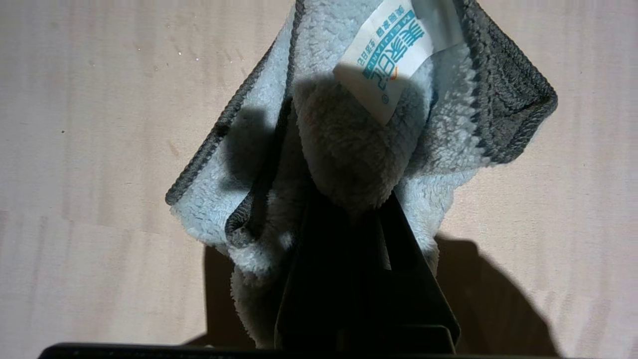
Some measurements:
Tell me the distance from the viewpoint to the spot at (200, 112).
13.3 cm
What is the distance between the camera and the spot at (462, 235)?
13.7 cm
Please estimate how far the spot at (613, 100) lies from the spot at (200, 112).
17.0 cm
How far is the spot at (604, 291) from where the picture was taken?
14.0 cm
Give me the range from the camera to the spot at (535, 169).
13.8 cm
